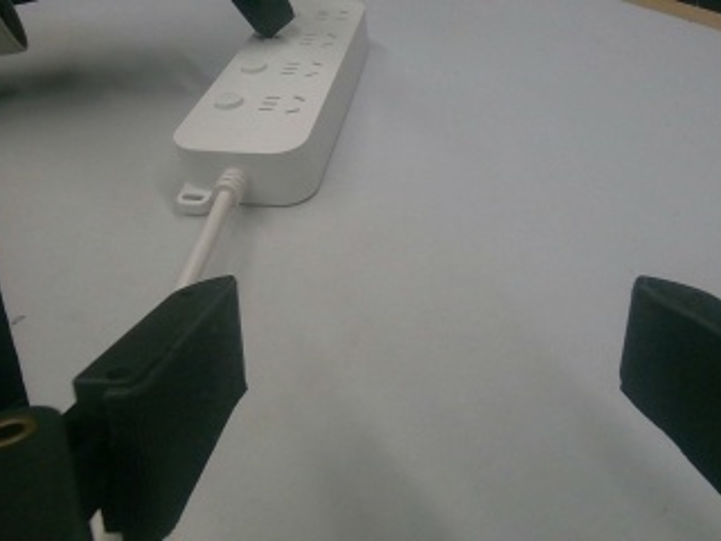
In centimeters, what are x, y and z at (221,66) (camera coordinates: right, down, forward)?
(-10.0, -14.8, 35.7)

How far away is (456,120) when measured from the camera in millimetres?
295

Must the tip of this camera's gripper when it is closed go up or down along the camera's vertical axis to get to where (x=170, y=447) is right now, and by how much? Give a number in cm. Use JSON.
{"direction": "down", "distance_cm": 1.8}

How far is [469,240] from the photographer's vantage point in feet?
0.729

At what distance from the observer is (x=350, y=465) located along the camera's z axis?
0.153 metres

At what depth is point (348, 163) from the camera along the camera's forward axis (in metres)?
0.267

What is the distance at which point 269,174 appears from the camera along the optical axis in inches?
9.05

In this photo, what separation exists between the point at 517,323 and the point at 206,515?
12.6cm

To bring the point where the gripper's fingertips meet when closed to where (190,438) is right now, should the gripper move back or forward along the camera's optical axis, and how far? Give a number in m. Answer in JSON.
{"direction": "back", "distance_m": 0.039}

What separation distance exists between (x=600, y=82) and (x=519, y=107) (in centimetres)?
7.1

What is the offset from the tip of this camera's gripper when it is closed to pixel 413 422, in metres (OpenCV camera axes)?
(0.005, 0.044, 0.050)

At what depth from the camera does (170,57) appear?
1.212ft

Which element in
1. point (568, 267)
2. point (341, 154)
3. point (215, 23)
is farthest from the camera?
point (215, 23)

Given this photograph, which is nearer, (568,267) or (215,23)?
(568,267)

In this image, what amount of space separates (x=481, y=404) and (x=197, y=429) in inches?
4.50

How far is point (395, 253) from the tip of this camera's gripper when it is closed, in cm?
10.7

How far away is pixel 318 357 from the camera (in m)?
0.182

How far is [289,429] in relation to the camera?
162 mm

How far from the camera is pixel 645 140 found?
27.4 centimetres

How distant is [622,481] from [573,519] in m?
0.021

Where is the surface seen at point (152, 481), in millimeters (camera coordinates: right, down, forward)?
(-27, 27, 63)

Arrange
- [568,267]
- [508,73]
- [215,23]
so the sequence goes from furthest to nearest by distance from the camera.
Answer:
[215,23] > [508,73] > [568,267]

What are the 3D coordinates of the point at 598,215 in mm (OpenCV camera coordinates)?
(114, -27, 231)

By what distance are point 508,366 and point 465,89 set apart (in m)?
0.214

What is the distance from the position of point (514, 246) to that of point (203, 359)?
17.2 cm

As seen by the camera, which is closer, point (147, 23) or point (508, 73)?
point (508, 73)

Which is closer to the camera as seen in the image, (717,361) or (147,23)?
(717,361)
